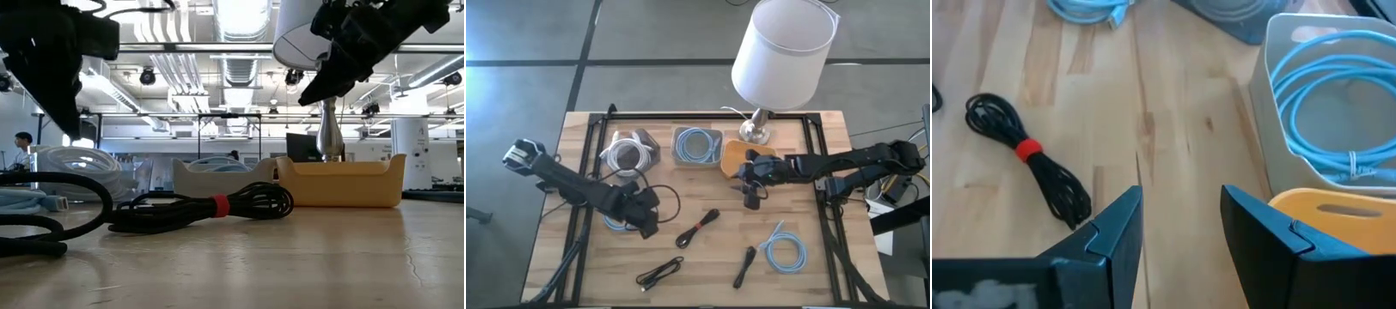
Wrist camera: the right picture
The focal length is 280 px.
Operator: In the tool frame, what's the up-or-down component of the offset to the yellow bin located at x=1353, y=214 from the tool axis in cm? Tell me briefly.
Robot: Around 6.3 cm down, I think.
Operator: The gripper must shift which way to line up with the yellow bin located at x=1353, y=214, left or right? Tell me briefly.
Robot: Right, that's it.
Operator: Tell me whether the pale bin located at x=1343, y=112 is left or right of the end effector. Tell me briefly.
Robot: Looks like right.
